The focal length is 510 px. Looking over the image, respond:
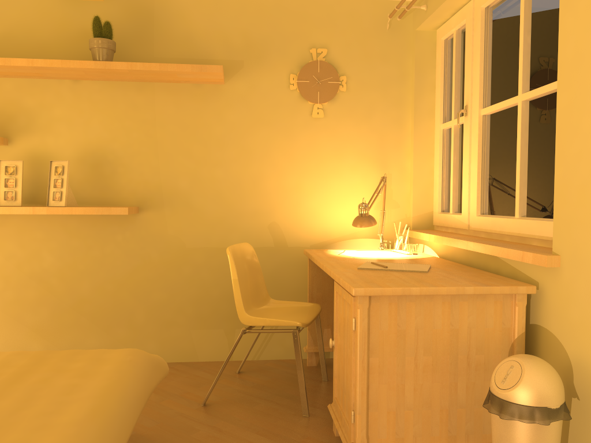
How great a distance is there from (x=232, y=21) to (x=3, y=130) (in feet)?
4.98

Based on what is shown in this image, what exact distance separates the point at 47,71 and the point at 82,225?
908 millimetres

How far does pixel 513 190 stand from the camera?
236cm

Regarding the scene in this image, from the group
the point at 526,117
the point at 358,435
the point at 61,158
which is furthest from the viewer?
the point at 61,158

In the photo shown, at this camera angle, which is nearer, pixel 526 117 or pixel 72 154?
pixel 526 117

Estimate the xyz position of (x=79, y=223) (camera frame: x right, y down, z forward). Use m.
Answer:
(-1.31, 0.01, 3.11)

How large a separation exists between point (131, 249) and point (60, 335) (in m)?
0.68

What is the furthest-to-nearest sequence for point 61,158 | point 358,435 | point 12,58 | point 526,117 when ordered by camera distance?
point 61,158
point 12,58
point 526,117
point 358,435

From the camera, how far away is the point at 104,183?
3.12 metres

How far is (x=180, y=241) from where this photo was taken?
318 cm

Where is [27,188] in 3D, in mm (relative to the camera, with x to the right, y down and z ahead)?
(-1606, -196, 3073)

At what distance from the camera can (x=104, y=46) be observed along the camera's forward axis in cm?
285

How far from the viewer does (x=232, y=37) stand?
316 centimetres

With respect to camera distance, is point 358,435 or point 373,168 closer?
point 358,435

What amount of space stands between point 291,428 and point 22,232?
6.56 ft

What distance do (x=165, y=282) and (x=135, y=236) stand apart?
0.34 meters

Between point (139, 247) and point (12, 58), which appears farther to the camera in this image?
point (139, 247)

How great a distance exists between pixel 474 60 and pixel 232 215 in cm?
165

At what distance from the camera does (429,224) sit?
3292 millimetres

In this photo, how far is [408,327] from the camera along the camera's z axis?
72.7 inches

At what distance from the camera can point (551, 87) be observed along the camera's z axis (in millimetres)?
2040

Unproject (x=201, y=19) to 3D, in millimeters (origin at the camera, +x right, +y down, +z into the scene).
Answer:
(-579, -1237, 3138)

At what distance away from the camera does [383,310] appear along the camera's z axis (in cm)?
183
